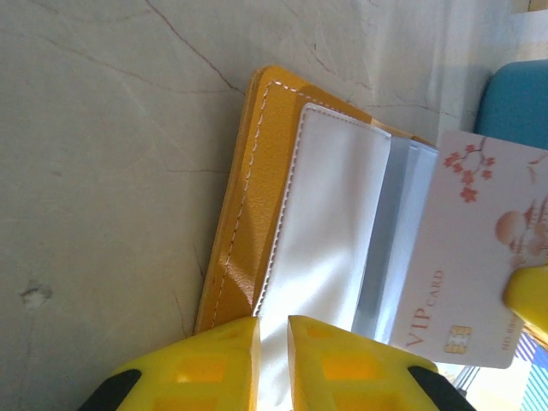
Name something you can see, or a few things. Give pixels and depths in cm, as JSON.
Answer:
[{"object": "white VIP credit card", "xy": [469, 248], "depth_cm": 12.2}]

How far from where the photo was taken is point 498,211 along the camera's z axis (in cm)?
12.0

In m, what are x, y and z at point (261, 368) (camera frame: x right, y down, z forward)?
(-0.002, 0.046, 0.096)

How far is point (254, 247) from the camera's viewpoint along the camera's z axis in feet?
0.265

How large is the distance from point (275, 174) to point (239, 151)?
1.0cm

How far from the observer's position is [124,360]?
6.9 cm

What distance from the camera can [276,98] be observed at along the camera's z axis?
0.239 feet

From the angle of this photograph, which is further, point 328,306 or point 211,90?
point 328,306

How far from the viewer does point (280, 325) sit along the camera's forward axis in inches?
3.77

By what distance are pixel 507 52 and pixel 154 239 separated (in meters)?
0.328

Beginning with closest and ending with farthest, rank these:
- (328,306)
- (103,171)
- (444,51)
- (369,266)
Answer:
(103,171) → (328,306) → (369,266) → (444,51)

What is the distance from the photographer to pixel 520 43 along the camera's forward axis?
30.0 centimetres

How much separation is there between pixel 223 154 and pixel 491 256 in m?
0.107

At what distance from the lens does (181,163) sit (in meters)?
0.070

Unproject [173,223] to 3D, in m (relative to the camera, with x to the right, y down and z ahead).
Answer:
(-0.020, 0.004, 0.072)

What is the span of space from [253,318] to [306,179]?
1.50 inches

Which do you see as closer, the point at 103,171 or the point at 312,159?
the point at 103,171

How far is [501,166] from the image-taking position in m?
0.117
